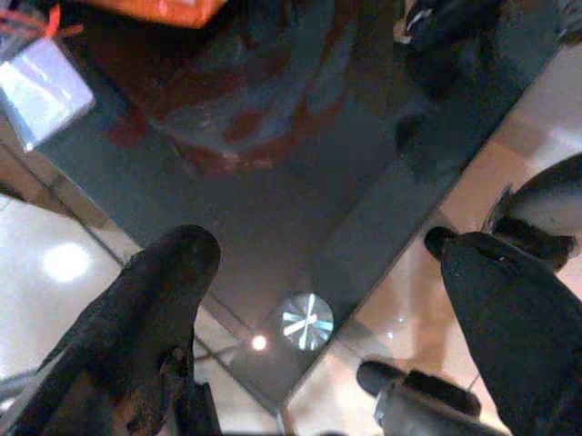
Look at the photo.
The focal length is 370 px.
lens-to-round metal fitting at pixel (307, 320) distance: 21.3 cm
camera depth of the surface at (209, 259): 9.4 cm
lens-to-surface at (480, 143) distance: 23.0 cm
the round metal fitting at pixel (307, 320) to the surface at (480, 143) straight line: 15.2 cm
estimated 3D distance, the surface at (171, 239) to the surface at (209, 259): 1.1 cm
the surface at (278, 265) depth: 23.3 cm
